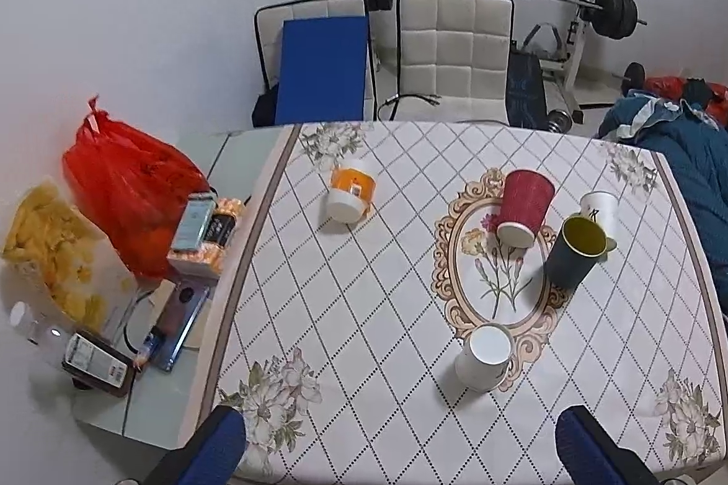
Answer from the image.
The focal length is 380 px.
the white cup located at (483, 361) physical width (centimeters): 5.9
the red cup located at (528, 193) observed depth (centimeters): 56.0
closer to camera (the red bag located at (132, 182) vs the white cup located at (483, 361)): white cup
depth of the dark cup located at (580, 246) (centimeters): 51.2
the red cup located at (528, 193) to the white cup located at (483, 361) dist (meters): 0.293
